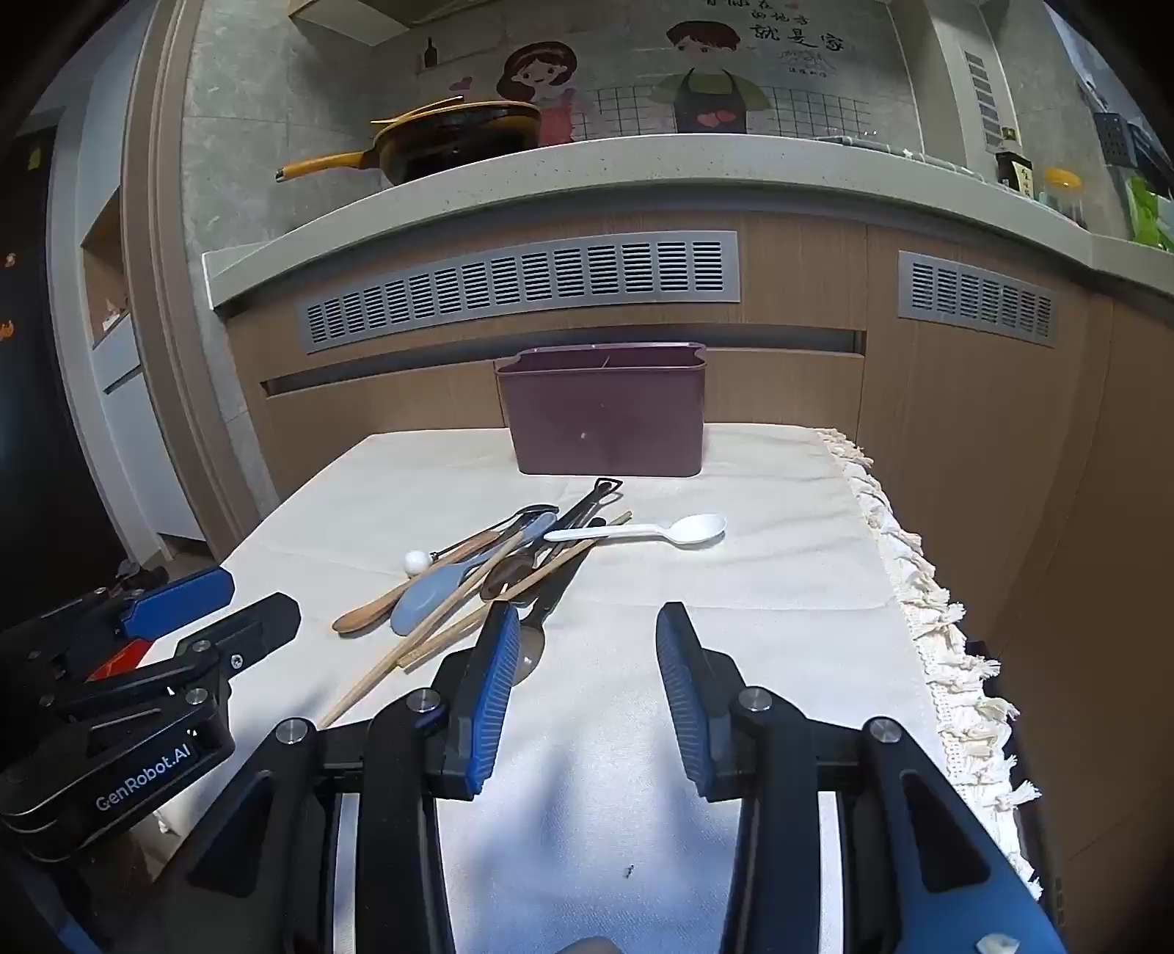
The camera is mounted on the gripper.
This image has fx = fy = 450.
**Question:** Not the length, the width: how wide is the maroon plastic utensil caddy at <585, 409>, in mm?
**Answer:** Something like 178 millimetres.

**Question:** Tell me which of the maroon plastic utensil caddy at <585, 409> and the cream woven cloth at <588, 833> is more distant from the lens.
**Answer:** The more distant is the maroon plastic utensil caddy.

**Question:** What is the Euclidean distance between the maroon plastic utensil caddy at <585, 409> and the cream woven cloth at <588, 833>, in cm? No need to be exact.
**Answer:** Just about 32 centimetres.

